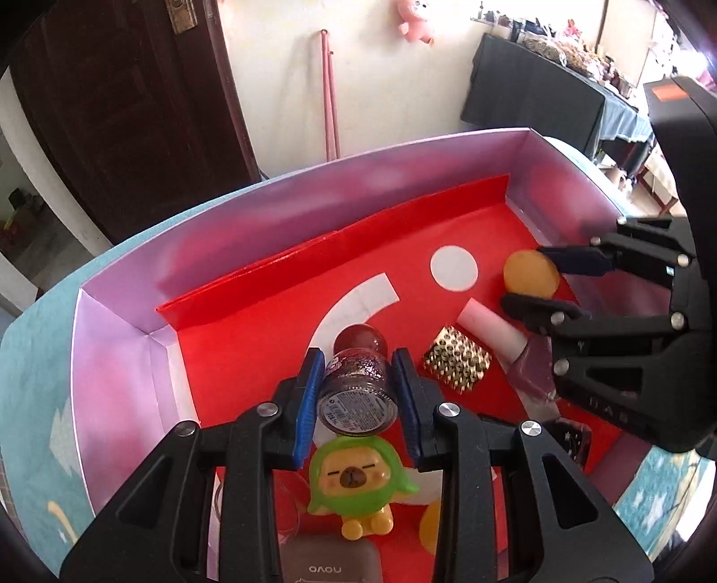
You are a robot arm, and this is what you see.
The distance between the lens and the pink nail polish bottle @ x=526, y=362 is 117 millimeters.
